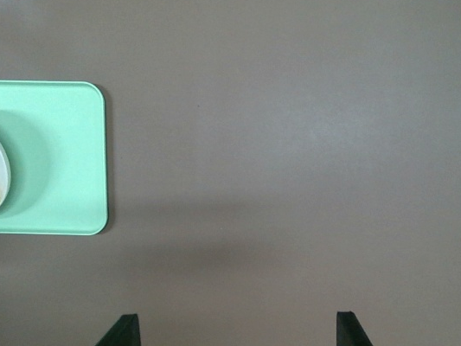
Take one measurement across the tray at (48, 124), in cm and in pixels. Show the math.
Actual span ≈ 26.7 cm
Edges: (44, 81), (44, 233)
Apparent span = 233 - 81 = 152 px
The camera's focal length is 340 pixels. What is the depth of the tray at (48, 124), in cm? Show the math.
Depth = focal length × actual span / apparent span = 340 × 26.7 / 152 = 59.7 cm
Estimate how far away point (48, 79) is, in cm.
57.2
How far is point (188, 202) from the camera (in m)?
0.591
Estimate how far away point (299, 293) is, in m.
0.605
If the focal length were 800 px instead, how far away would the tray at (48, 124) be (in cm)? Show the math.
Depth = focal length × actual span / apparent span = 800 × 26.7 / 152 = 140.5 cm
